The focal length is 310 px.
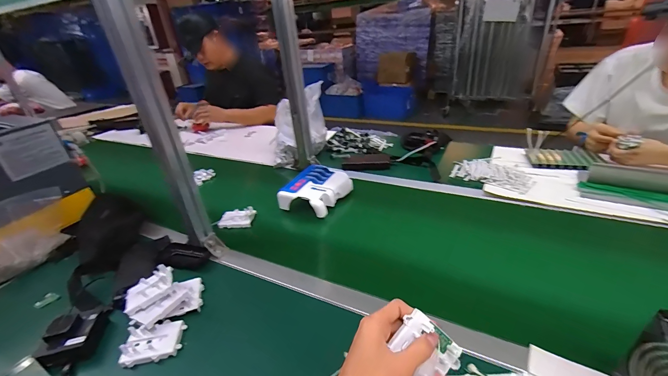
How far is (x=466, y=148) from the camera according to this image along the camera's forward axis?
1087 mm

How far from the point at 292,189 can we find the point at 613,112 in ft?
3.443

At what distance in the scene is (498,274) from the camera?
690 mm

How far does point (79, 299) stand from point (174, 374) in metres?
0.253

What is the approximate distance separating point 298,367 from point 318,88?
837 millimetres

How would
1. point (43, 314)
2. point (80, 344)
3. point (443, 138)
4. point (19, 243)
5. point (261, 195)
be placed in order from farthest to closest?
point (261, 195) → point (443, 138) → point (19, 243) → point (43, 314) → point (80, 344)

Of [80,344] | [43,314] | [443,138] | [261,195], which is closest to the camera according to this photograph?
[80,344]

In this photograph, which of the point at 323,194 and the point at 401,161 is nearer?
the point at 323,194

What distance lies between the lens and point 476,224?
73.1 cm

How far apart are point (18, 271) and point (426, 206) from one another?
949 mm

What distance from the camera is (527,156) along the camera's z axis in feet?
3.063

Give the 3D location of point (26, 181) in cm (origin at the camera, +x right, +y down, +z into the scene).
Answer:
(-69.9, -1.6, 70.6)

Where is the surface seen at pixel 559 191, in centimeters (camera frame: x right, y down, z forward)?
(56.3, 0.9, 77.4)

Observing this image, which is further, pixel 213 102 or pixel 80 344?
pixel 213 102

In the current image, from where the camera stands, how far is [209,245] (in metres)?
0.689

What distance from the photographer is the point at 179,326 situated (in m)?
0.524

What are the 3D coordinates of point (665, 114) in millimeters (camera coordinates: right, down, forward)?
(978, -217, 915)

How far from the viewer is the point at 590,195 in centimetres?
74.4

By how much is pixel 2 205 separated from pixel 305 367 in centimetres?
72.0

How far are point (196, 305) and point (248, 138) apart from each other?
927mm

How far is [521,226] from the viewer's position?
67.7cm

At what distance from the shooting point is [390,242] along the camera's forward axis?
828 mm

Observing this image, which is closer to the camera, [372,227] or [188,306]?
[188,306]
